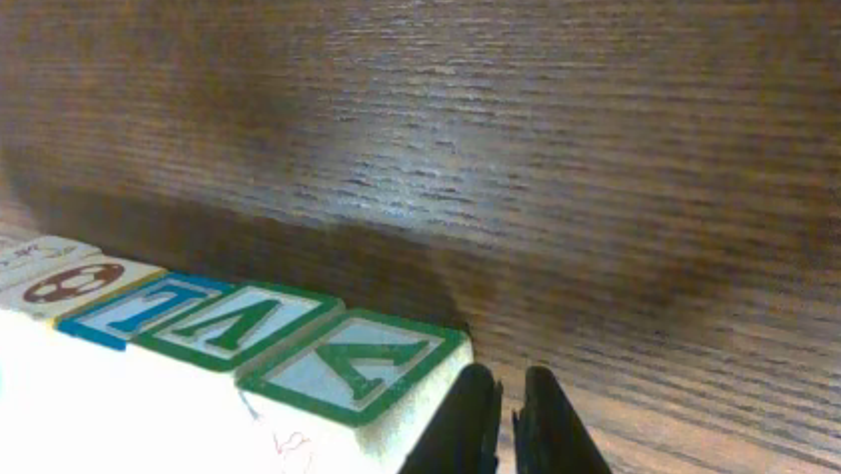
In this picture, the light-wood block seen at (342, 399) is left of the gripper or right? Left
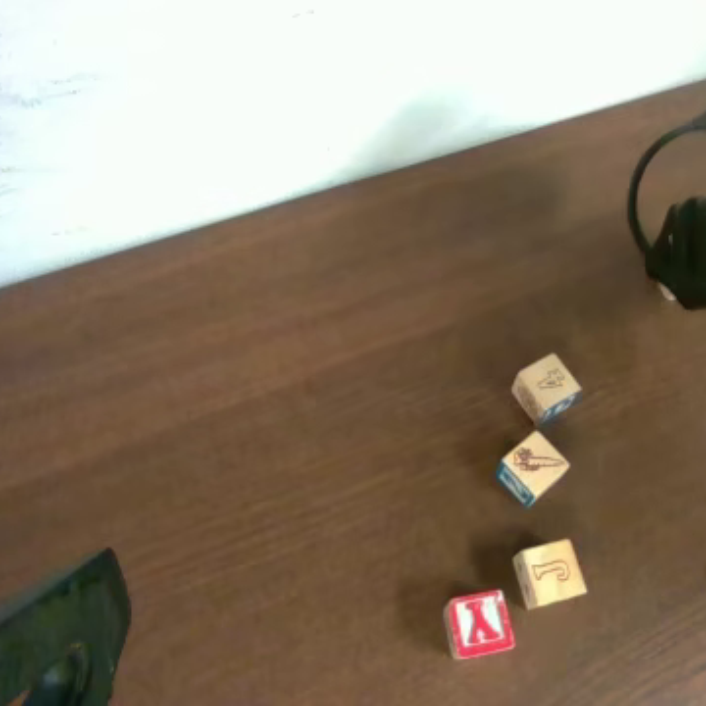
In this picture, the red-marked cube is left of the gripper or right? Right
